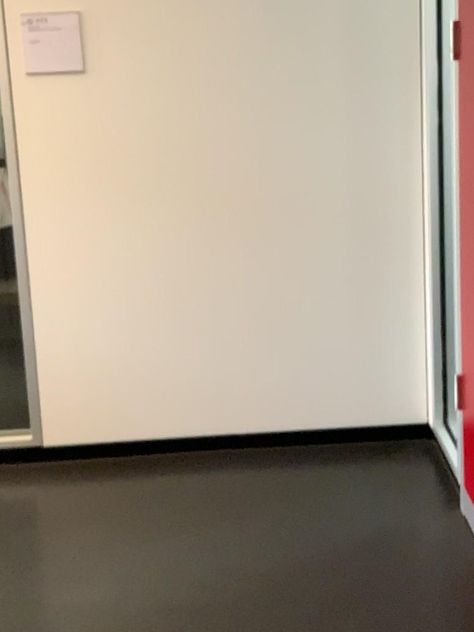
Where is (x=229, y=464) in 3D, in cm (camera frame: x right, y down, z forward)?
(-3, 56, 384)

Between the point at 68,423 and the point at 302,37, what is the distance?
5.65ft

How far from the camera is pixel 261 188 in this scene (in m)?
3.66

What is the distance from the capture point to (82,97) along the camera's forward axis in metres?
3.57

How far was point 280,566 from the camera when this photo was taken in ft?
10.2

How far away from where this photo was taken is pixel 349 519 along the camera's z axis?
11.0 ft

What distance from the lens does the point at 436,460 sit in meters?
3.72

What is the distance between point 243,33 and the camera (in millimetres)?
3499

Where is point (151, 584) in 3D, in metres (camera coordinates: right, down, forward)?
(-0.25, 0.79, 3.05)

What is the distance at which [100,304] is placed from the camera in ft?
12.4

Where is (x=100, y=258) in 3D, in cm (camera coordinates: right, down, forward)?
(-51, -22, 374)

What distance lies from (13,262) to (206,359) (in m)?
0.82

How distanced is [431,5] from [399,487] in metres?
1.73

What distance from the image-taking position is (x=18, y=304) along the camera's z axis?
377 cm

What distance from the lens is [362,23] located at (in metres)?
3.48

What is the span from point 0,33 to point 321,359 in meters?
1.71
